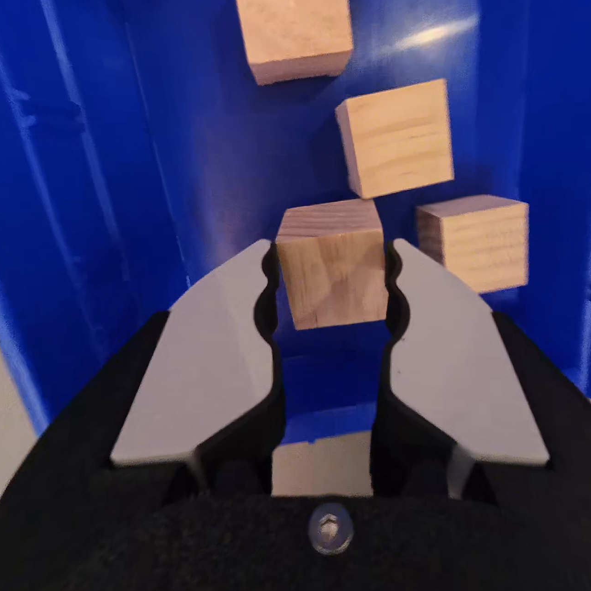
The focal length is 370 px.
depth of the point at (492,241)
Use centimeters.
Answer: 15.5 cm
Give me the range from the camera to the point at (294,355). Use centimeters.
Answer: 21.8 cm
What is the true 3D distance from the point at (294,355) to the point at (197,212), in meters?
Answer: 0.095 m
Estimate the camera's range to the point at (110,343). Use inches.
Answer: 5.4 in
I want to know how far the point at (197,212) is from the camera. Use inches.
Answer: 7.4 in
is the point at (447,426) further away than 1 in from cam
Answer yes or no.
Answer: yes
